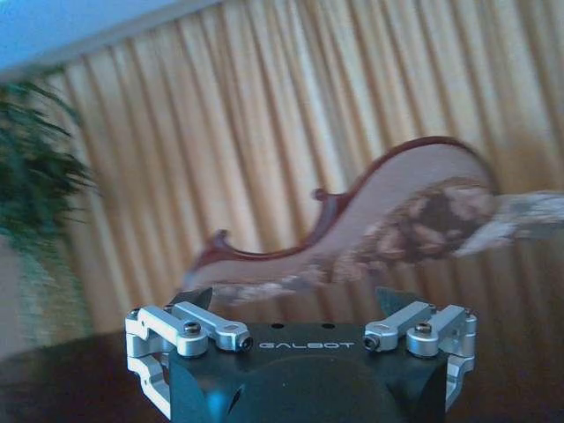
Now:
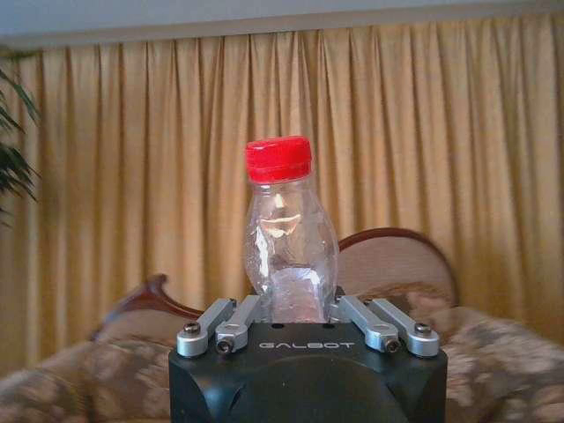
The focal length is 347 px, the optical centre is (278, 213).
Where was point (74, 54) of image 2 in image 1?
[91, 59]
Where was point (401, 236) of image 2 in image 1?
[429, 144]
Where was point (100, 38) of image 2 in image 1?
[107, 38]
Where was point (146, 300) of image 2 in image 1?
[215, 254]
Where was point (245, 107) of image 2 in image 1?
[256, 66]
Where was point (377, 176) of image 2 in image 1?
[396, 98]
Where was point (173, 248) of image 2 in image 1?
[223, 211]
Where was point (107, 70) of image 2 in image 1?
[125, 66]
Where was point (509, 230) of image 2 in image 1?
[540, 117]
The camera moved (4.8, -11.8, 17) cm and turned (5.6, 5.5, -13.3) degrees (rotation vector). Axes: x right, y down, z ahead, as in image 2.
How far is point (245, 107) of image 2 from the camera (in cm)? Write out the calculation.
Match in image 1: (256, 66)
Lens distortion: small
With the camera's turn undone = (256, 66) rotated by (-5.6, -5.5, 13.3) degrees = (254, 99)
Shift in x = 254 − 245 = 9 px, too small to triangulate
Estimated depth ≈ 219.4 cm
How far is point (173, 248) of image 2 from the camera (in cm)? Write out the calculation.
Match in image 1: (223, 211)
Lens distortion: small
With the camera's turn undone = (223, 211) rotated by (-5.6, -5.5, 13.3) degrees = (186, 228)
Shift in y = 228 − 248 = -20 px
Pixels from centre = 228 − 213 = 15 px
Depth = (focal length × move down − pixels from centre × move ahead) ÷ shift = (347 × (-11.8) − 15 × 17) ÷ (-20) = (-4094.6 − 255) ÷ (-20) = -4349.6 ÷ (-20) = 217.5 cm
